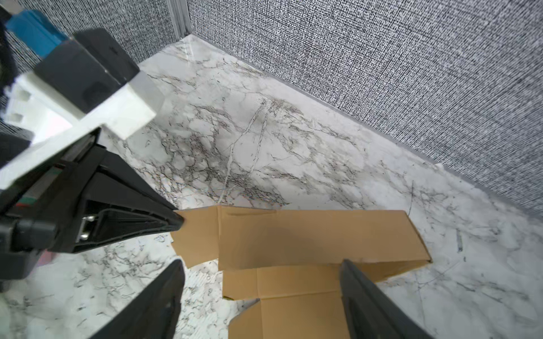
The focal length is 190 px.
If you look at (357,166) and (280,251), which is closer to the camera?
(280,251)

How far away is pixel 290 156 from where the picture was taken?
412 mm

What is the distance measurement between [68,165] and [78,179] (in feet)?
0.042

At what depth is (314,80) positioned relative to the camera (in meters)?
0.521

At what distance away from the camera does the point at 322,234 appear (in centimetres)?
18.0

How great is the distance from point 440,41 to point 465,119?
167mm

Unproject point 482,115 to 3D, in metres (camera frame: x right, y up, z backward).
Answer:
(0.439, 0.087, -0.380)

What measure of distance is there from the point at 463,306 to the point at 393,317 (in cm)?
40.9

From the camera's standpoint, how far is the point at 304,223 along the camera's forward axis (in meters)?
0.186

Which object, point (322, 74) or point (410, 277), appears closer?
point (410, 277)

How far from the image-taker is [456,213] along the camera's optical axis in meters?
0.387

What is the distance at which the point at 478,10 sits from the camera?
0.990ft

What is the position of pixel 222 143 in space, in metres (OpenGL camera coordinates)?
(-0.089, 0.038, -0.410)

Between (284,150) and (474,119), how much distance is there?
1.290ft

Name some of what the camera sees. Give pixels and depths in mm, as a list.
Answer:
- long panel (293, 234): 176 mm

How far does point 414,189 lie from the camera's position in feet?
1.329

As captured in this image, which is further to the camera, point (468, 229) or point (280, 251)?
point (468, 229)

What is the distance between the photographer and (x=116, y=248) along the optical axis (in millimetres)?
294
